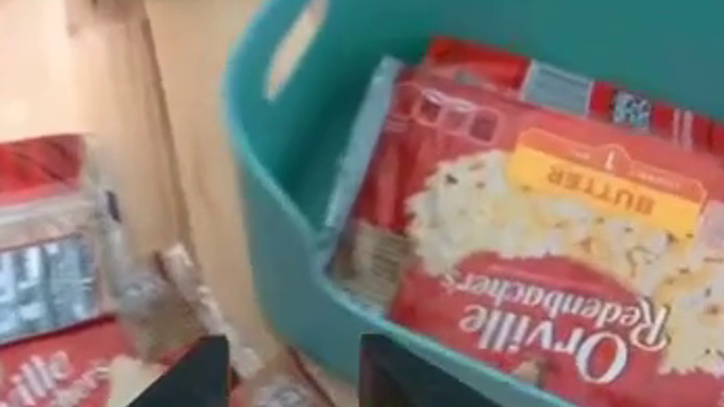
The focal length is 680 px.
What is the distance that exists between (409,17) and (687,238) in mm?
149

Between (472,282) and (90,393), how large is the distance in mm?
139

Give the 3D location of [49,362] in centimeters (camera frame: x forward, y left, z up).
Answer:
(22.6, 11.3, -5.7)

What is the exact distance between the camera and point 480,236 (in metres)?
0.24

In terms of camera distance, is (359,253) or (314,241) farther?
(359,253)

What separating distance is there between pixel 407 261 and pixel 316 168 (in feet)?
0.31

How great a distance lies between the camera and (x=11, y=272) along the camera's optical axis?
23.9cm

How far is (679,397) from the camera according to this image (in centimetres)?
22.1

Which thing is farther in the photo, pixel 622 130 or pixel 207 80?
pixel 207 80

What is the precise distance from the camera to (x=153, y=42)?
364mm

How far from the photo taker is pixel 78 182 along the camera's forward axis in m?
0.27

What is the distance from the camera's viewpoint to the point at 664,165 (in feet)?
0.80

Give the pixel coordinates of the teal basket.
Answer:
[293, 157]

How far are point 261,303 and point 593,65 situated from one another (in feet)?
0.59

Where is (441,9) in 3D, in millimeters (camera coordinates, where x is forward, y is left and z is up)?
(317, -33, 86)

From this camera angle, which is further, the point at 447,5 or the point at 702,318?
the point at 447,5

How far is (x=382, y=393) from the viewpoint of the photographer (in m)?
0.09

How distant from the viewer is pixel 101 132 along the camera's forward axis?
0.32 m
